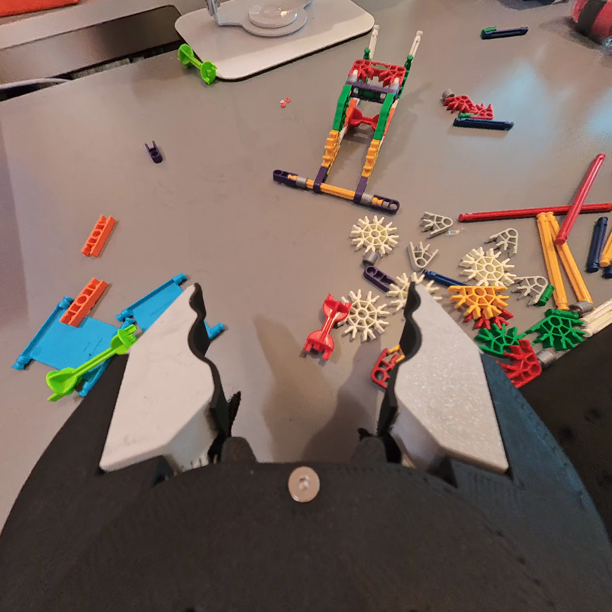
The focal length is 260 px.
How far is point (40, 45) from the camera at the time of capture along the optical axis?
32.9 cm

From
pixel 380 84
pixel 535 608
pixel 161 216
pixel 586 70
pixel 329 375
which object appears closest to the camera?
pixel 535 608

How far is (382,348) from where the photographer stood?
0.178m

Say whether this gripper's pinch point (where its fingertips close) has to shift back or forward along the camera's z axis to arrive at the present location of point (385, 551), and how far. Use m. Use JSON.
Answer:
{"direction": "back", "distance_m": 0.110}

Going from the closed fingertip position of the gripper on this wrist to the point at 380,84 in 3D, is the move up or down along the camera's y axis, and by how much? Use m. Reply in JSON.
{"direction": "up", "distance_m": 0.196}

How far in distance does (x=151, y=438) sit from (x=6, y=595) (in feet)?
0.088

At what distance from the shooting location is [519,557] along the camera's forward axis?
1.62 inches

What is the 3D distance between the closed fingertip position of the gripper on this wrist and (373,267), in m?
0.069

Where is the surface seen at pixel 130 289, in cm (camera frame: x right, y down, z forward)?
(-13.6, -1.3, 19.9)

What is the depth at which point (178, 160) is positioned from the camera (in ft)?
0.818

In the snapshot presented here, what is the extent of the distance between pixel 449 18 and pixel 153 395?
0.536 m

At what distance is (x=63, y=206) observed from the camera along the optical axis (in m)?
0.230

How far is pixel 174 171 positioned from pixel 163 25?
0.896 feet

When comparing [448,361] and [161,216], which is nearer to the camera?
[448,361]

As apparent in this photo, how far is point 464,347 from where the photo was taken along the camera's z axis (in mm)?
86

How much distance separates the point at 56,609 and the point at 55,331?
20.8 cm

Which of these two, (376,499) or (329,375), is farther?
(329,375)

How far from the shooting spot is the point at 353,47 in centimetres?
31.6

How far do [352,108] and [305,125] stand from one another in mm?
49

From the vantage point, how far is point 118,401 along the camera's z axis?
6.9 centimetres

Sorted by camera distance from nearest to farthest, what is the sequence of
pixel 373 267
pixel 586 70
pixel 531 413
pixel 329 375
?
pixel 531 413 < pixel 329 375 < pixel 373 267 < pixel 586 70

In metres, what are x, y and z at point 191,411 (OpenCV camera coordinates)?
(-0.030, 0.027, 0.066)

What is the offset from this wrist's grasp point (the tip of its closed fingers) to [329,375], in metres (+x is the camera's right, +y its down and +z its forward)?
(0.015, 0.062, 0.020)

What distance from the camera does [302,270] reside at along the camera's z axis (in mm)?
203

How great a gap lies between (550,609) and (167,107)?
15.75 inches

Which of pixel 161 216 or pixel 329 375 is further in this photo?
pixel 161 216

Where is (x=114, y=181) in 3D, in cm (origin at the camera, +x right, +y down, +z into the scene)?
(-18.0, -11.7, 24.0)
